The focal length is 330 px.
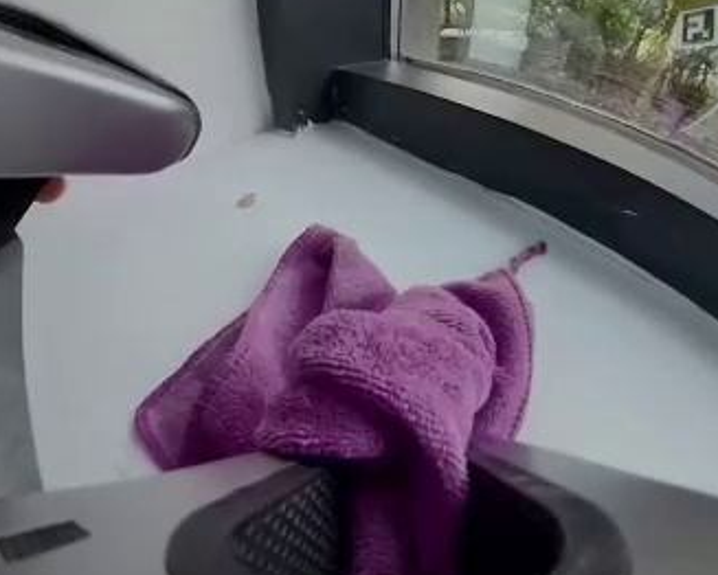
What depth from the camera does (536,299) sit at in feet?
0.51

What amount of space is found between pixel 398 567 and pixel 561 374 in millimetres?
102

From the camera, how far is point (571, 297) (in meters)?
0.15

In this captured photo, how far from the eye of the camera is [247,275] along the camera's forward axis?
180mm

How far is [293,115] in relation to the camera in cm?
27.9

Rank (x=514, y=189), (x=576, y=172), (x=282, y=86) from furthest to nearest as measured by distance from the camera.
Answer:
(x=282, y=86)
(x=514, y=189)
(x=576, y=172)

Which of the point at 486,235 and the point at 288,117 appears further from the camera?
the point at 288,117

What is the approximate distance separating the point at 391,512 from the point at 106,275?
208 millimetres

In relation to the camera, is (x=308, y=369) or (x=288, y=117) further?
(x=288, y=117)

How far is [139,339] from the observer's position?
155 millimetres

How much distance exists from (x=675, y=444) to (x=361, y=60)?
1.208 ft

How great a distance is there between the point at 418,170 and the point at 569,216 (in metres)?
0.12

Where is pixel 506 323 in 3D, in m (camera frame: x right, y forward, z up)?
(0.059, 0.125, -0.015)

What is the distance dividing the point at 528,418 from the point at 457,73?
11.44 inches

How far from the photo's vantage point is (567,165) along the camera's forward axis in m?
0.16

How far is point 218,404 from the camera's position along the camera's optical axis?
13.3 centimetres

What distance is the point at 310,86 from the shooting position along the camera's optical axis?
26.9 cm

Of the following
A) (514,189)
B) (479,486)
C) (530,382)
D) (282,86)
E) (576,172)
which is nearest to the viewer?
(479,486)

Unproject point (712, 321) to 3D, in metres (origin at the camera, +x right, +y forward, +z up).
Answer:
(0.197, 0.126, -0.024)

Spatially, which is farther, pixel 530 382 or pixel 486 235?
pixel 486 235

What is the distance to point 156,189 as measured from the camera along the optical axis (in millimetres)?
249

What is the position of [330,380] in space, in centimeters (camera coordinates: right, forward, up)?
(-0.7, 8.3, -2.4)

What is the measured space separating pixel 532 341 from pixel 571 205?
103 mm
